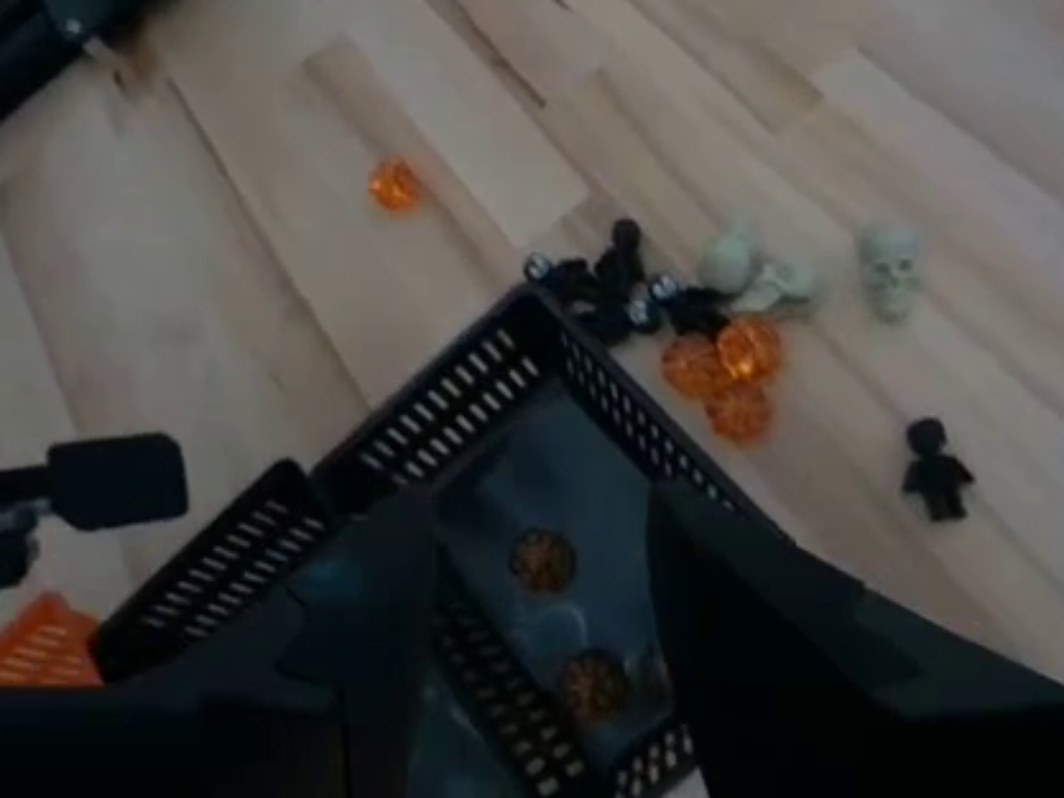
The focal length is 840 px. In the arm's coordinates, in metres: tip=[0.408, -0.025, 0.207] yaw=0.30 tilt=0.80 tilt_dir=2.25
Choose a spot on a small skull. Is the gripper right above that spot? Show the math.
Small skull: at (889, 243)
Going straight down, the gripper lands at: (699, 629)
Offset right in the picture ≈ 0.080 m
Offset up in the picture ≈ 0.131 m
Picture right, in the arm's axes = (cos(yaw), sin(yaw)) = (cos(0.30), sin(0.30)) = (0.955, 0.296)
Picture up, in the arm's axes = (-sin(yaw), cos(yaw)) = (-0.296, 0.955)
Move = offset right × picture right + offset up × picture up = 0.080 × (0.955, 0.296) + 0.131 × (-0.296, 0.955) = (0.038, 0.149) m
Target = tip + move = (0.408, -0.025) + (0.038, 0.149) = (0.446, 0.124) m
Distance to move = √(0.038² + 0.149²) = 0.154 m
Lined up (within 0.02 m)? 0.154 ≥ 0.02, so no
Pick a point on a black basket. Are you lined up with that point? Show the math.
Black basket: at (526, 358)
Going straight down, the gripper lands at: (699, 629)
Offset right in the picture ≈ -0.054 m
Offset up in the picture ≈ 0.103 m
Picture right, in the arm's axes = (cos(yaw), sin(yaw)) = (cos(0.30), sin(0.30)) = (0.955, 0.296)
Picture up, in the arm's axes = (-sin(yaw), cos(yaw)) = (-0.296, 0.955)
Move = offset right × picture right + offset up × picture up = -0.054 × (0.955, 0.296) + 0.103 × (-0.296, 0.955) = (-0.082, 0.082) m
Target = tip + move = (0.408, -0.025) + (-0.082, 0.082) = (0.326, 0.057) m
Distance to move = √((-0.082)² + 0.082²) = 0.116 m
Lined up (within 0.02 m)? 0.116 ≥ 0.02, so no
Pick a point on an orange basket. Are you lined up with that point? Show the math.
Orange basket: at (36, 656)
Going straight down, the gripper lands at: (699, 629)
Offset right in the picture ≈ -0.261 m
Offset up in the picture ≈ -0.009 m
Picture right, in the arm's axes = (cos(yaw), sin(yaw)) = (cos(0.30), sin(0.30)) = (0.955, 0.296)
Picture up, in the arm's axes = (-sin(yaw), cos(yaw)) = (-0.296, 0.955)
Move = offset right × picture right + offset up × picture up = -0.261 × (0.955, 0.296) + (-0.009) × (-0.296, 0.955) = (-0.247, -0.086) m
Target = tip + move = (0.408, -0.025) + (-0.247, -0.086) = (0.161, -0.111) m
Distance to move = √((-0.247)² + (-0.086)²) = 0.262 m
Lined up (within 0.02 m)? 0.262 ≥ 0.02, so no
